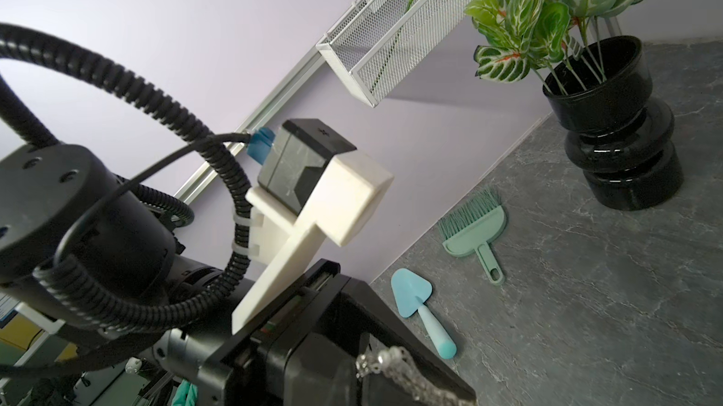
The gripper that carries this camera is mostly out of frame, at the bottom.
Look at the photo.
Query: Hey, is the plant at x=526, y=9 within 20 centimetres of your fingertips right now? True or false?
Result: False
